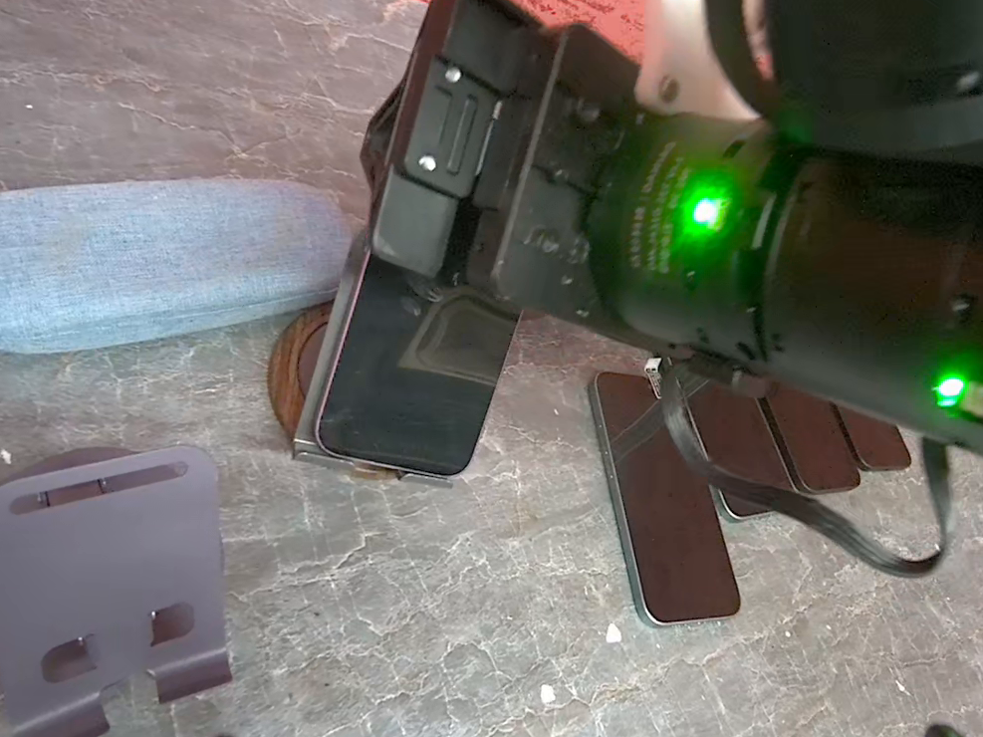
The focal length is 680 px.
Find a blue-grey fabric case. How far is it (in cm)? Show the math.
Pixel: (120, 262)
Endpoints: (131, 182), (142, 340)
Span in pixels = sqrt((142 - 131)**2 + (340 - 182)**2) = 158 px
Physical span ~ 6.4 cm
Distance = focal length * physical span / span in pixels = 680 * 6.4 / 158 = 27.5 cm
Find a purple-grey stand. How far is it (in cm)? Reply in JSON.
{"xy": [74, 574], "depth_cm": 19.4}
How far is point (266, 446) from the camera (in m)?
0.300
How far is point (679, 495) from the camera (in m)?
0.407
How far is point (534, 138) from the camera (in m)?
0.161
